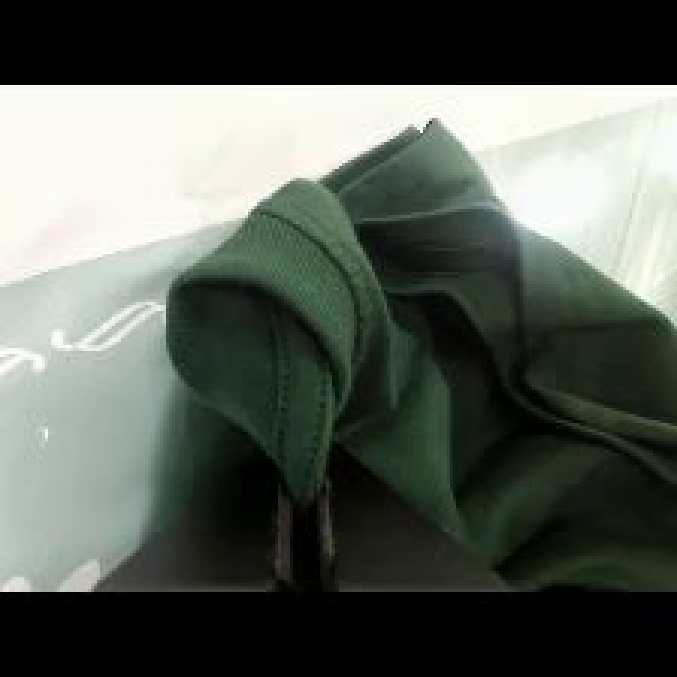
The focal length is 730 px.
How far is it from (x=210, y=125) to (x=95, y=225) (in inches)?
1.48

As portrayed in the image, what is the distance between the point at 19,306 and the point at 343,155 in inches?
4.13

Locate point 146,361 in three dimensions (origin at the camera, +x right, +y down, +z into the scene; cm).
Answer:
(-4.3, 0.3, 18.7)

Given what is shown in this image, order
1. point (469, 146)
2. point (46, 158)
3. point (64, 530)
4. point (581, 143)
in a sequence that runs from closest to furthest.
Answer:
point (46, 158), point (64, 530), point (469, 146), point (581, 143)

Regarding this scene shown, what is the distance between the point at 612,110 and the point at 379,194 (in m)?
0.19

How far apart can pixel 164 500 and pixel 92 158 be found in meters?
0.10

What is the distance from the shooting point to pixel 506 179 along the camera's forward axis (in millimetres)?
295

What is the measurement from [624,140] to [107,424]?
0.31 meters

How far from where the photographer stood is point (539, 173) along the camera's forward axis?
0.32 meters

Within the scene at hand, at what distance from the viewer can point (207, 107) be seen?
0.17 metres

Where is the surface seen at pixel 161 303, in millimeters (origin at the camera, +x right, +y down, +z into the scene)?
(-39, -12, 184)

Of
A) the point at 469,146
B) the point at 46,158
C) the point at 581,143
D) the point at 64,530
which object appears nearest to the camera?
the point at 46,158

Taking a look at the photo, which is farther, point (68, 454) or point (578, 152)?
point (578, 152)

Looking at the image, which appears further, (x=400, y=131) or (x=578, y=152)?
(x=578, y=152)

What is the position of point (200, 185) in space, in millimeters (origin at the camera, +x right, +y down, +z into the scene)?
(-28, -41, 179)

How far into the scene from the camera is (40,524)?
0.592ft

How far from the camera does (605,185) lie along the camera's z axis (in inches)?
14.79

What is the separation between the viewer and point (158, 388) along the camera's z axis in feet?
0.64

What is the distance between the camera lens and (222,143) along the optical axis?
179 millimetres

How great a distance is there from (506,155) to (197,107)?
6.22 inches

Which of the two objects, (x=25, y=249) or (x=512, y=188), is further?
(x=512, y=188)

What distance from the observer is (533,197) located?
1.048 feet

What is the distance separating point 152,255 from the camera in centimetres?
17.6
